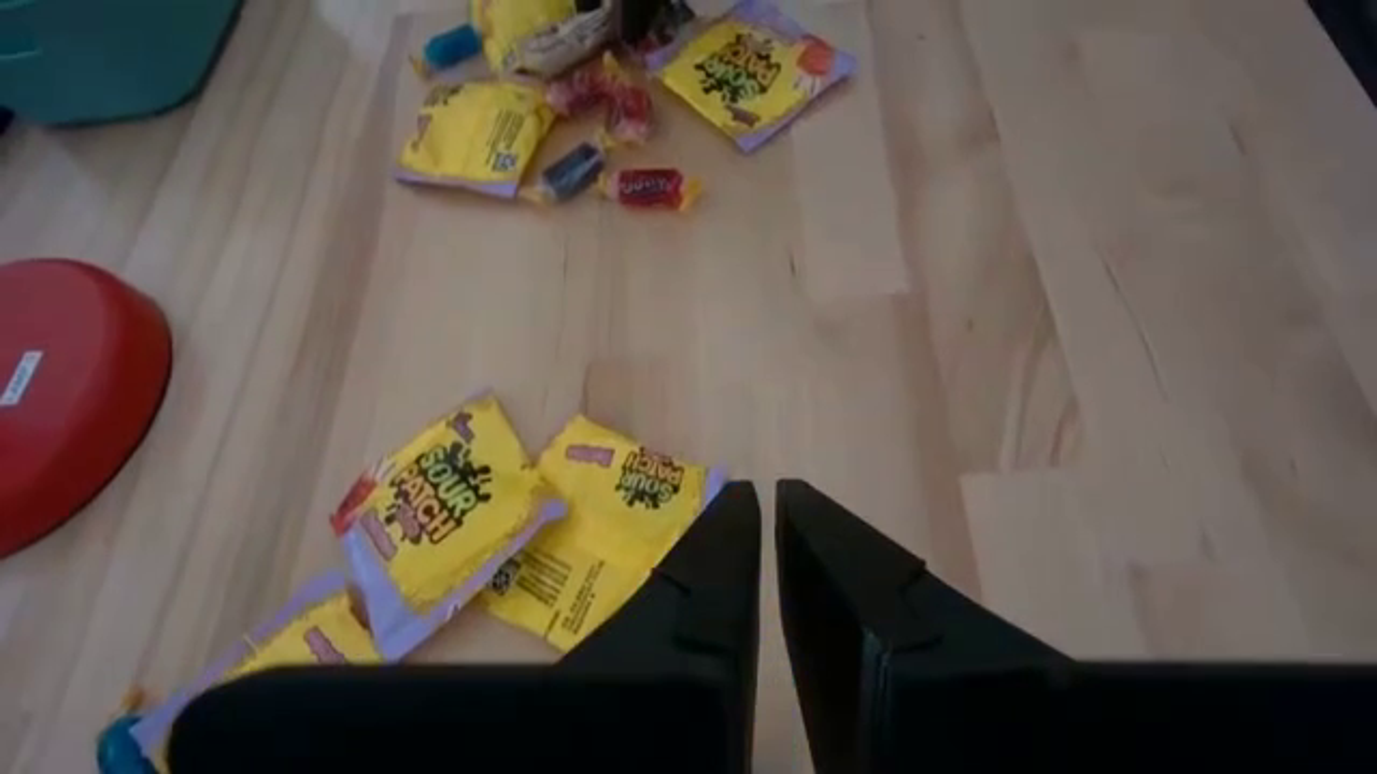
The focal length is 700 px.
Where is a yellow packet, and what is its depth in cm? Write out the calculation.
Location: (637, 493)
Edge pixels: (547, 639), (642, 448)
Size in pixels = √((642 − 547)² + (639 − 448)²) = 213 px
Real size ≈ 7.2 cm
Distance from the camera = focal length × real size ÷ size in pixels = 700 × 7.2 ÷ 213 = 23.7 cm
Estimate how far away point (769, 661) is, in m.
0.23
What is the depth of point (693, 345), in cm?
28.7
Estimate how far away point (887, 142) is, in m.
0.32
